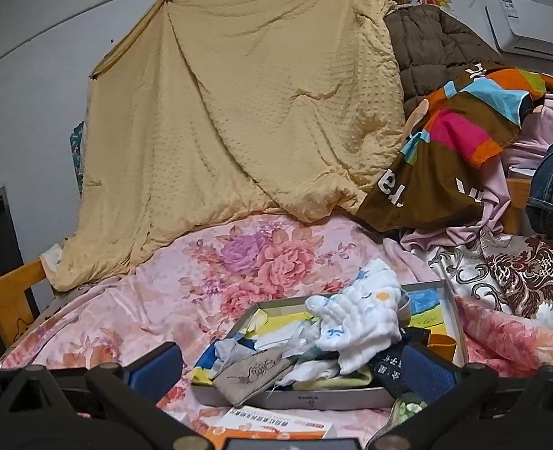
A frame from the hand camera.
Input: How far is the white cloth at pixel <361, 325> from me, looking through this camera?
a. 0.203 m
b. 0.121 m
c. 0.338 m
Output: c
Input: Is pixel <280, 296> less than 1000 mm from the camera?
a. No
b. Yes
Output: b
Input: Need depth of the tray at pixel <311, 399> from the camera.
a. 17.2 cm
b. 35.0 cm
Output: b
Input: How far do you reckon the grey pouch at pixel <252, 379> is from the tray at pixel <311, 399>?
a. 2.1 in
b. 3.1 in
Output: b
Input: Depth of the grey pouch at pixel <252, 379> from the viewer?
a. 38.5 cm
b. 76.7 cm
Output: a
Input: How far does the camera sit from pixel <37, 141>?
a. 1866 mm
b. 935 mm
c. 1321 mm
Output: c
